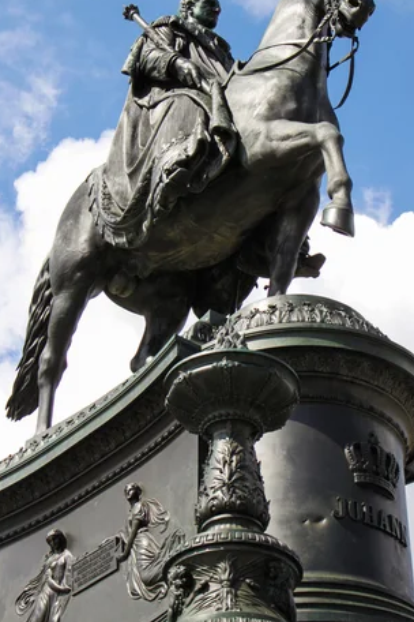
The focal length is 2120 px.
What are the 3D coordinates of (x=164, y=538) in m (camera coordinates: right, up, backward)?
(-0.31, -1.63, -15.31)

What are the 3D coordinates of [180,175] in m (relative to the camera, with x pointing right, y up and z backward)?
(-0.23, 1.19, -18.64)

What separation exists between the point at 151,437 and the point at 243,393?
169 inches

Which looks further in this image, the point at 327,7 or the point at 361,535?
the point at 327,7

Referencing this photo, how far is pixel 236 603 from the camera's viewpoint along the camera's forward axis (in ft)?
36.1

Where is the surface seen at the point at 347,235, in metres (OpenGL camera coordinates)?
(1.15, 0.61, -17.24)

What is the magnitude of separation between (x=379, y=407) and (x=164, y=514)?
7.11 ft

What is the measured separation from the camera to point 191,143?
61.2 ft

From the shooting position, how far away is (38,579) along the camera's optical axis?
1743 centimetres

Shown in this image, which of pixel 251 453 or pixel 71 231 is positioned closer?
pixel 251 453

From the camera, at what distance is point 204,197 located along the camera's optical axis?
18937 millimetres

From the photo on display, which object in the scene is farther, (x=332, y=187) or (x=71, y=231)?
(x=71, y=231)

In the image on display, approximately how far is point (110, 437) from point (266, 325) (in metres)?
1.54

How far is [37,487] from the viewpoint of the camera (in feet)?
59.4

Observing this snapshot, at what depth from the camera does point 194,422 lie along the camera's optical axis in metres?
12.4

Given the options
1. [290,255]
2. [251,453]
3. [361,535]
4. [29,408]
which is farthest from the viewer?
[29,408]

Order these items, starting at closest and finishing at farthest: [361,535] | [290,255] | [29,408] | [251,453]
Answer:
[251,453] → [361,535] → [290,255] → [29,408]

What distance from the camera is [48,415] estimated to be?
67.8 feet

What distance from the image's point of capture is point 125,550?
1586cm

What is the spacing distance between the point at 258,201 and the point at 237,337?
654 cm

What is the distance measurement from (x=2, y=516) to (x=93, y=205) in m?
3.51

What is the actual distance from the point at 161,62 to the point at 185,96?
3.97 feet

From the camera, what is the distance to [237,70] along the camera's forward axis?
20.0m
